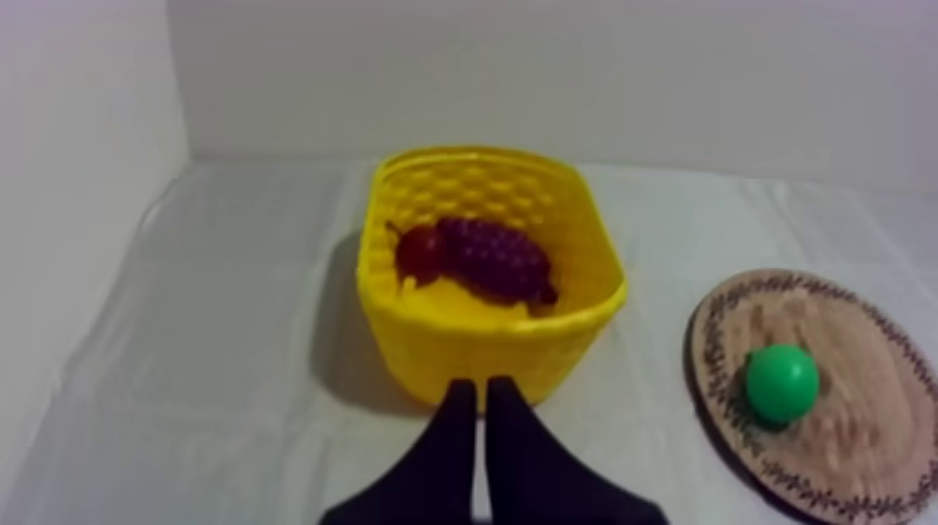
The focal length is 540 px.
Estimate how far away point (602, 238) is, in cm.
42.1
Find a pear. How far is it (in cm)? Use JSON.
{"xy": [782, 383], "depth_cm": 37.8}
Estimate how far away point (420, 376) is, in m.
0.381
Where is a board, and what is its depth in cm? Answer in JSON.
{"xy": [852, 432], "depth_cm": 38.9}
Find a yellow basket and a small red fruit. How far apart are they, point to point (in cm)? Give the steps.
Yellow basket: pixel (489, 342), depth ~ 34.2 cm
Small red fruit: pixel (418, 252), depth ~ 50.4 cm
Difference across the image ~ 8.7 cm
Depth difference = 50.4 - 34.2 = 16.2 cm
Distance = sqrt(difference across the image**2 + depth difference**2) = sqrt(8.7**2 + 16.2**2) = 18.4 cm
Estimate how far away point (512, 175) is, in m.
0.527
